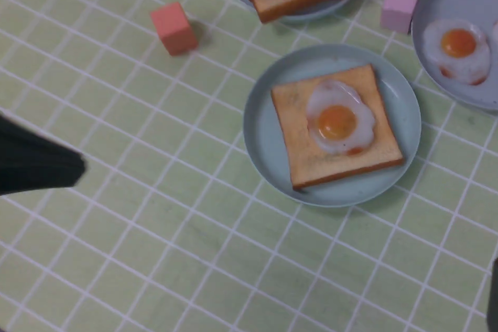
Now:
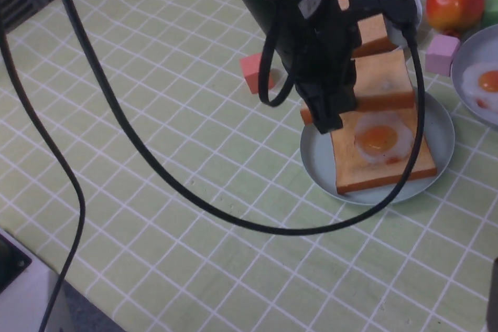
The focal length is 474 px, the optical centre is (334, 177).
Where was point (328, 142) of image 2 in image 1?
[276, 126]
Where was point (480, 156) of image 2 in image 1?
[447, 137]
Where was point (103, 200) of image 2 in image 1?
[5, 209]
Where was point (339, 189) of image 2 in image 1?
[295, 186]
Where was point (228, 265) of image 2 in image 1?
[176, 285]
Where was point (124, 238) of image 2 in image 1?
[42, 257]
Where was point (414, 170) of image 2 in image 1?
[380, 162]
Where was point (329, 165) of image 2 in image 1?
[281, 155]
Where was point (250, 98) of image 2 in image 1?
[169, 63]
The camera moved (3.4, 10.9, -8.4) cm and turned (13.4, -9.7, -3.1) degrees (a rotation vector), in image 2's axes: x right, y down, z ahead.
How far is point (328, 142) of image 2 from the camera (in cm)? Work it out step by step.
Same point in image 1: (276, 126)
Lens distortion: small
With the camera's turn undone = (276, 126) rotated by (-13.4, 9.7, 3.1) degrees = (357, 237)
Disparity in y = 237 - 142 = 95 px
Pixels from centre = 237 - 177 = 60 px
Depth = (focal length * move down - pixels from centre * move ahead) / disparity = (474 * 10.9 - 60 * (-8.4)) / 95 = (5166.6 - (-504)) / 95 = 5670.6 / 95 = 59.7 cm
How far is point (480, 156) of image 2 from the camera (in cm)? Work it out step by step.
Same point in image 1: (447, 137)
Lens distortion: small
With the camera's turn undone = (447, 137) rotated by (-13.4, 9.7, 3.1) degrees = (537, 259)
Disparity in y = 259 - 156 = 103 px
Pixels from centre = 259 - 177 = 82 px
Depth = (focal length * move down - pixels from centre * move ahead) / disparity = (474 * 10.9 - 82 * (-8.4)) / 103 = (5166.6 - (-688.8)) / 103 = 5855.4 / 103 = 56.8 cm
